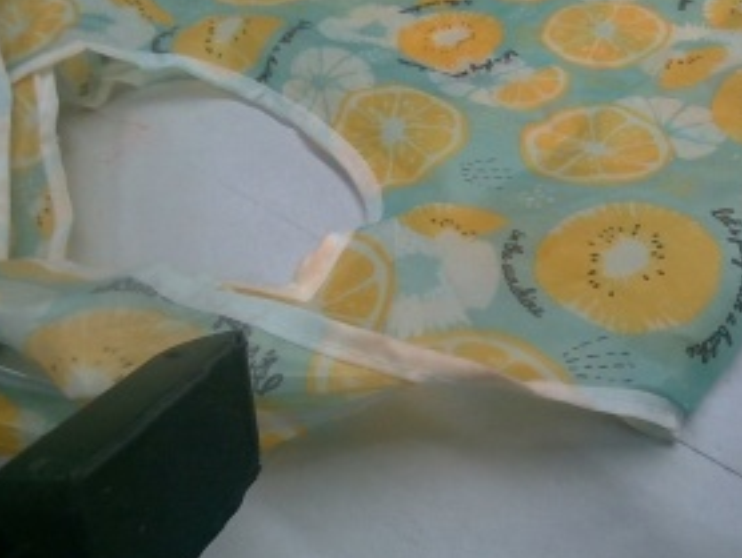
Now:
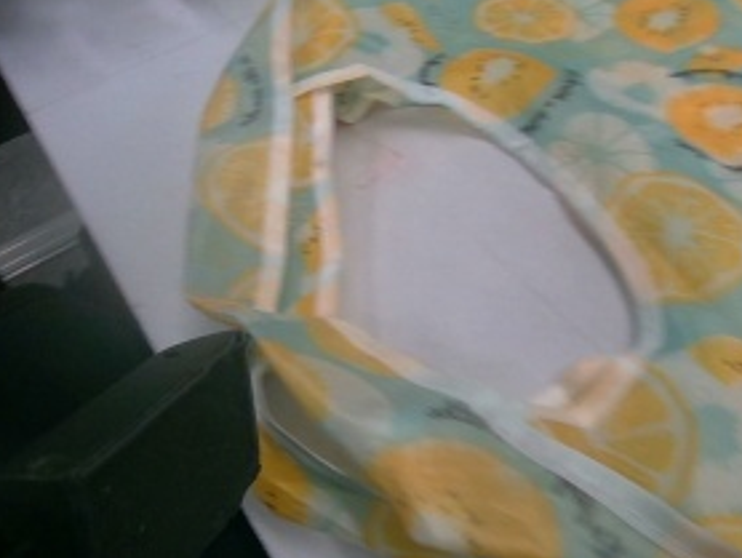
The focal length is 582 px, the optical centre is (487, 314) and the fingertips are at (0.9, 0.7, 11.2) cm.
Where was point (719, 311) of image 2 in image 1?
[431, 185]
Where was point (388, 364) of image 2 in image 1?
[77, 275]
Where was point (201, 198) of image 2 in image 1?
out of view
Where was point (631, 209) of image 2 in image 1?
[353, 122]
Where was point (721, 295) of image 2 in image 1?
[432, 172]
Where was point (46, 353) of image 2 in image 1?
out of view
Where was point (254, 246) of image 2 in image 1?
out of view
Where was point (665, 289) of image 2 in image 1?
[385, 180]
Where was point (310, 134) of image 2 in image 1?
[35, 115]
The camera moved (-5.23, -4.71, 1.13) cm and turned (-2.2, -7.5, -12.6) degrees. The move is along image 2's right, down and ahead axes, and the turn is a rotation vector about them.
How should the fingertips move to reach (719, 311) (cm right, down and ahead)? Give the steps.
Match in image 1: (431, 185)
Lens distortion: small
Without the rotation = (431, 185) rotated by (2.2, 7.5, 12.6) degrees = (539, 161)
Parallax in x = 539 - 719 = -180 px
Pixels from centre = 539 - 487 = 52 px
Depth = (focal length * move right - pixels from centre * move ahead) / parallax = (582 * (-5.23) - 52 * 1.13) / (-180) = (-3043.86 - 58.76) / (-180) = -3102.62 / (-180) = 17.2 cm
Right of the camera = (x - centre x) * depth / focal length = (719 - 487) * 17.2 / 582 = 6.9 cm
Down from the camera = (y - centre y) * depth / focal length = (311 - 314) * 17.2 / 582 = -0.1 cm
Offset = (right, down, depth) - fingertips = (6.9, -0.1, 17.2) - (0.9, 0.7, 11.2) = (6.0, -0.8, 6.0) cm
Would closing now pinch that exact spot? no
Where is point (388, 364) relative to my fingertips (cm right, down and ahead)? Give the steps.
Match in image 1: (77, 275)
Lens distortion: small
Without the rotation = (77, 275) rotated by (2.2, 7.5, 12.6) degrees = (198, 182)
Parallax in x = 198 - 388 = -190 px
Pixels from centre = 198 - 487 = -289 px
Depth = (focal length * move right - pixels from centre * move ahead) / parallax = (582 * (-5.23) - (-289) * 1.13) / (-190) = (-3043.86 - (-326.57)) / (-190) = -2717.29 / (-190) = 14.3 cm
Right of the camera = (x - centre x) * depth / focal length = (388 - 487) * 14.3 / 582 = -2.4 cm
Down from the camera = (y - centre y) * depth / focal length = (364 - 314) * 14.3 / 582 = 1.2 cm
Offset = (right, down, depth) - fingertips = (-2.4, 1.2, 14.3) - (0.9, 0.7, 11.2) = (-3.3, 0.5, 3.1) cm
Would closing now pinch that exact spot? no
